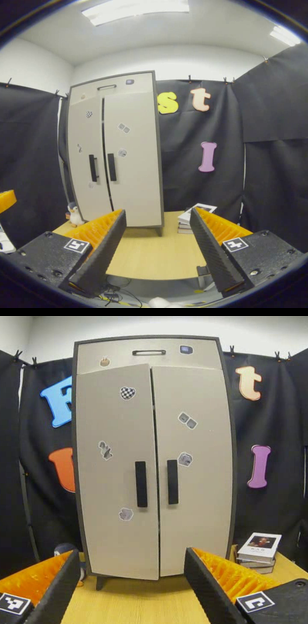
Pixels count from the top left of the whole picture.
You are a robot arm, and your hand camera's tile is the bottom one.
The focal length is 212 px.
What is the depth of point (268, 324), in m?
1.30
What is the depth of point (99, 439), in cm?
58.3
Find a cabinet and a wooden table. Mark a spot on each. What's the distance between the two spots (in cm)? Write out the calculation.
Cabinet: pixel (152, 463), depth ≈ 54.2 cm
Wooden table: pixel (139, 617), depth ≈ 50.8 cm
Offset in the image plane ≈ 56.9 cm
Depth offset = 54.2 - 50.8 = 3.4 cm
Straight-line distance = √(offset in the image plane² + depth offset²) = √(56.9² + 3.4²) = 57.0 cm
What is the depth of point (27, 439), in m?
1.18
